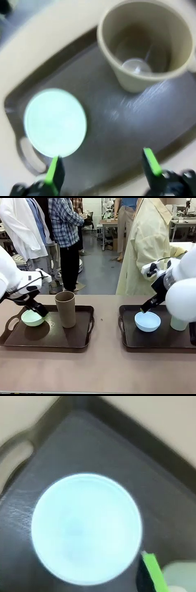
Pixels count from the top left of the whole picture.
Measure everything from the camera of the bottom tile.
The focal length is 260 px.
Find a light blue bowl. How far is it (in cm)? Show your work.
Pixel: (85, 527)
Endpoints: (86, 473), (86, 585)
Span in the image = 585 - 473 = 112 px
True span ≈ 11.5 cm
Depth = focal length · true span / span in the image = 260 · 11.5 / 112 = 26.7 cm
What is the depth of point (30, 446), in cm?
31.9
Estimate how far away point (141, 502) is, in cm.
32.2
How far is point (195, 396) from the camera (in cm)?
36.3
